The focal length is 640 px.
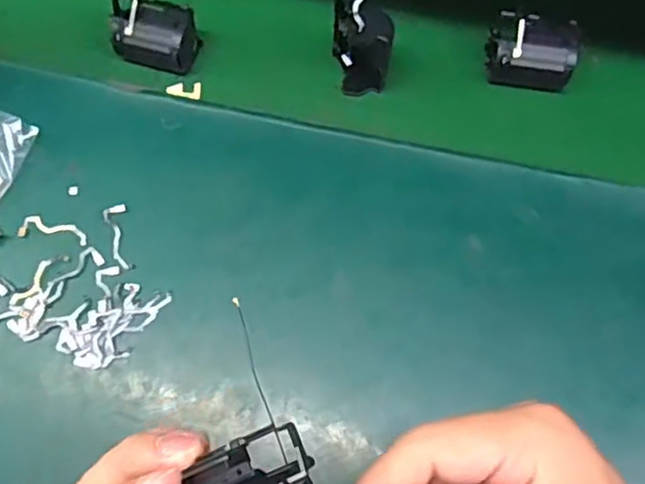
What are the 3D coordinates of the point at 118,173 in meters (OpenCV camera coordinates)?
(-0.162, -0.054, 0.507)

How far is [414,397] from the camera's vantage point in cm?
44.3

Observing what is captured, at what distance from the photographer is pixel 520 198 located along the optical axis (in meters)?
0.479

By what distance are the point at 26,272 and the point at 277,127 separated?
0.221 metres

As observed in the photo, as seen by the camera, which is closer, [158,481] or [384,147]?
[158,481]

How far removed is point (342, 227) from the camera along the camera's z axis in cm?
49.3

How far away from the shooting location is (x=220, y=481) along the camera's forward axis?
23.0 centimetres

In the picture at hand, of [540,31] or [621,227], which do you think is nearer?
[621,227]

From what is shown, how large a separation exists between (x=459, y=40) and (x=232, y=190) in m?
0.239

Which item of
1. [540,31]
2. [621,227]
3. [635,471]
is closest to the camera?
[635,471]

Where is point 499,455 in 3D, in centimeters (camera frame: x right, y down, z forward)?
(6.1, 7.3, 21.8)

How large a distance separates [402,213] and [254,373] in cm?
16.2

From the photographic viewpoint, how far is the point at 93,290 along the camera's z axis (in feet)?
1.557

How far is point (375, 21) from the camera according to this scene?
484 mm

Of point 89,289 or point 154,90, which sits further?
point 154,90

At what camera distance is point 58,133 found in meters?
0.514

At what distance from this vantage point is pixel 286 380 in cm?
45.3

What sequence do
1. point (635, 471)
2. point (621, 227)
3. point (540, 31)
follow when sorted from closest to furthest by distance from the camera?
1. point (635, 471)
2. point (621, 227)
3. point (540, 31)

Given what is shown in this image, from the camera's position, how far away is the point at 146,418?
439 mm

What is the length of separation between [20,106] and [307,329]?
0.971 ft

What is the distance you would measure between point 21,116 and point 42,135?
0.024 metres

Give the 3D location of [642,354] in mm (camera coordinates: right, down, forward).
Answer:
(226, 79, 448)

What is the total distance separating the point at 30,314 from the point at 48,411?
74 mm
